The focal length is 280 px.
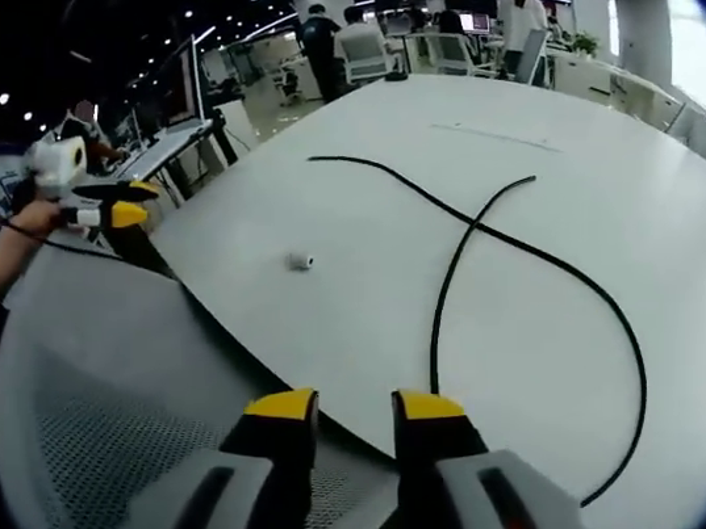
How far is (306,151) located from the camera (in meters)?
0.591

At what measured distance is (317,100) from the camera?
12.098 ft

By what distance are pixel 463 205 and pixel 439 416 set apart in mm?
321

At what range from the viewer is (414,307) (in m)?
0.266

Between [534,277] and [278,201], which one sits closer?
[534,277]

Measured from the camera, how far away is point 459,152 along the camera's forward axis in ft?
1.462

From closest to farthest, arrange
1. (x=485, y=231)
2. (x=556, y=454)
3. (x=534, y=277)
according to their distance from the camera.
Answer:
(x=556, y=454) → (x=534, y=277) → (x=485, y=231)

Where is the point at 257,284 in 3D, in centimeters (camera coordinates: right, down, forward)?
(-12.3, 2.5, 34.2)

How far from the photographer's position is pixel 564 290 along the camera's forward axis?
0.749 feet

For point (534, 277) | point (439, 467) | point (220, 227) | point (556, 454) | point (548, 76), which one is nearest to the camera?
point (439, 467)

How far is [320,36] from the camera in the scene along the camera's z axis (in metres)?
2.524

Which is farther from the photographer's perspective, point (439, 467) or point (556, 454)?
point (556, 454)

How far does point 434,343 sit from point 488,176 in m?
0.291

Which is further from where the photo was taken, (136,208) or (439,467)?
(136,208)

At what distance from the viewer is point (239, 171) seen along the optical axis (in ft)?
2.053

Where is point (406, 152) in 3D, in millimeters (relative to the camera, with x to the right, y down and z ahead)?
(99, -208, 479)

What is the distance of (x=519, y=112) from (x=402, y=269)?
0.606 m

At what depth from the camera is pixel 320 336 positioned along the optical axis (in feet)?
0.887

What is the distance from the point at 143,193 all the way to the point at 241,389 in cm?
27.1

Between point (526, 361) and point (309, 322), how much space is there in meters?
0.217

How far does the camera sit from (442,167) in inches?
16.65

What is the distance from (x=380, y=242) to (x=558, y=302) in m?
0.218

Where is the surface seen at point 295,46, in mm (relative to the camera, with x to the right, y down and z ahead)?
(-1129, -4187, 4027)
